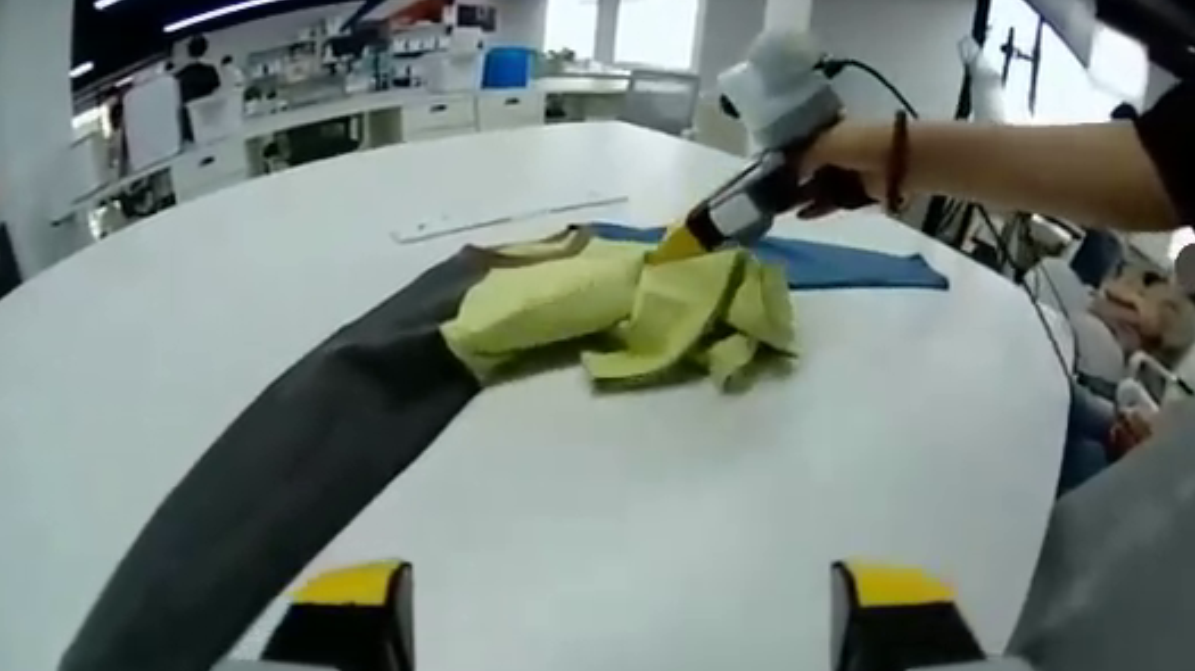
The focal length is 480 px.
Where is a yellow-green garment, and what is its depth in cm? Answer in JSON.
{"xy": [713, 310], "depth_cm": 30.1}
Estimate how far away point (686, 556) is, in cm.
20.4
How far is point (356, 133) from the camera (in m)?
2.621
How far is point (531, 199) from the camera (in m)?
0.589
